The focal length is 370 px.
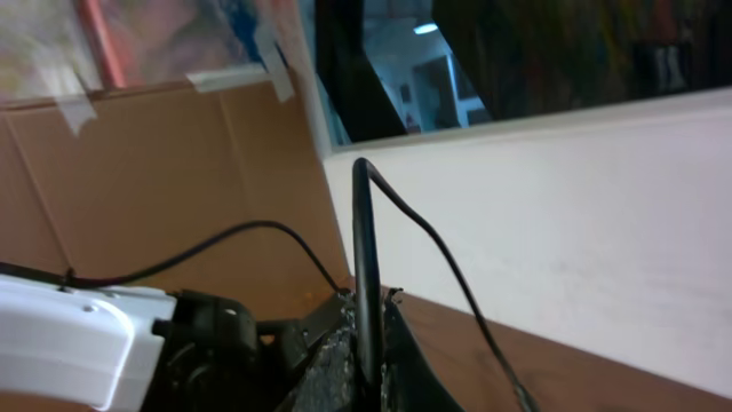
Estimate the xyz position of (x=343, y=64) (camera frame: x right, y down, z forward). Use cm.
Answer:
(-4.7, -34.8, 92.6)

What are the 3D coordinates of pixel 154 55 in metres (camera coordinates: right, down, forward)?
(-0.443, -0.317, 0.785)

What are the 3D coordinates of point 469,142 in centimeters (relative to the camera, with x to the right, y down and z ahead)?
(18.7, -10.8, 64.7)

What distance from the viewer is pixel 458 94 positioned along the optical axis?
701 millimetres

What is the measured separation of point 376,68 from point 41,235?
0.750 meters

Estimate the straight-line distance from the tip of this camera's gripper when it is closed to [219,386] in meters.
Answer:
0.156

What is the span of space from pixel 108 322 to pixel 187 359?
1.80 inches

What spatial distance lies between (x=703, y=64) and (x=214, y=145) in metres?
0.870

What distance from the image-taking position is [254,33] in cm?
91.0

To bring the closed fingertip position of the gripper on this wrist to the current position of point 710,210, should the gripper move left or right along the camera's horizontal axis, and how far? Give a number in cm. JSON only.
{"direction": "right", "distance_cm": 39.8}

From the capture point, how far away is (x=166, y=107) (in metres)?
0.803

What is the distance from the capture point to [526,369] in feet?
1.893

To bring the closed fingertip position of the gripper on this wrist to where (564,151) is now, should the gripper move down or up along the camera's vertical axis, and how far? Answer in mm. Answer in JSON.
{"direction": "up", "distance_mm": 109}

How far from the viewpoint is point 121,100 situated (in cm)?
75.5

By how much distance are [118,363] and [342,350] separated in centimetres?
17.8

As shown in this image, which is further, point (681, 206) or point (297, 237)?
point (297, 237)

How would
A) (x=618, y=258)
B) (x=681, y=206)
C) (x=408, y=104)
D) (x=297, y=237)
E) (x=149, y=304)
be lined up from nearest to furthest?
(x=149, y=304)
(x=681, y=206)
(x=618, y=258)
(x=408, y=104)
(x=297, y=237)

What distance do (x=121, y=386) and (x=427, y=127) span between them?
2.273ft

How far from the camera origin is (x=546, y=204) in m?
0.571

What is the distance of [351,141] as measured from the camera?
3.253ft

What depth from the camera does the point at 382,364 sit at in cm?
6.9

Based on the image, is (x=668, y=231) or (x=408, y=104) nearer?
(x=668, y=231)

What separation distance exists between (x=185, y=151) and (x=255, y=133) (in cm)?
17.0

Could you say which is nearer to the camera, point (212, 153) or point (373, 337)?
point (373, 337)

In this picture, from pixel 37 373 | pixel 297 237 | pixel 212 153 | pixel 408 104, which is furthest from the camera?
pixel 297 237

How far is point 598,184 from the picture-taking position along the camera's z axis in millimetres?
503

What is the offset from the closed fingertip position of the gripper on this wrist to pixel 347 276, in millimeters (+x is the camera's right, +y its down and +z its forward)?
(-45, 179, 1009)
